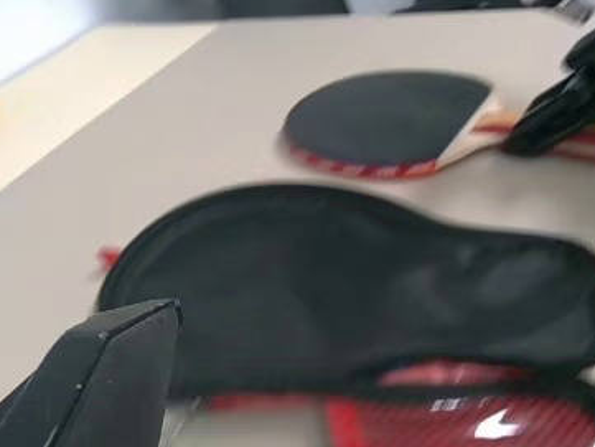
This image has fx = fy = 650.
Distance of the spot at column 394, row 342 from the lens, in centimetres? It's 30.6 centimetres away.
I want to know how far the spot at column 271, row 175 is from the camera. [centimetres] It's 49.9 centimetres away.
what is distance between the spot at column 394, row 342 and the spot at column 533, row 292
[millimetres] Estimated: 77 millimetres.
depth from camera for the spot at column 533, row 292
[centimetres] Estimated at 32.1 centimetres.
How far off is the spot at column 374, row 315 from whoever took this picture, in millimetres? Around 328 millimetres.
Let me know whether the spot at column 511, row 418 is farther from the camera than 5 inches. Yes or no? Yes.
